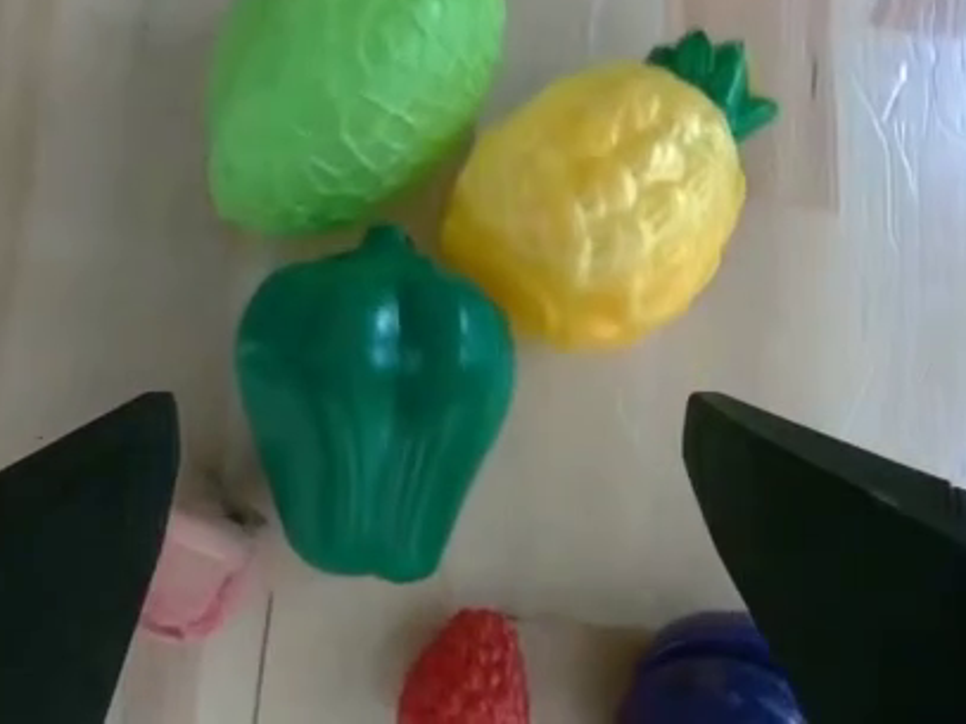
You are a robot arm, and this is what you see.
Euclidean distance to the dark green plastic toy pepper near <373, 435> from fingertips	12 millimetres.
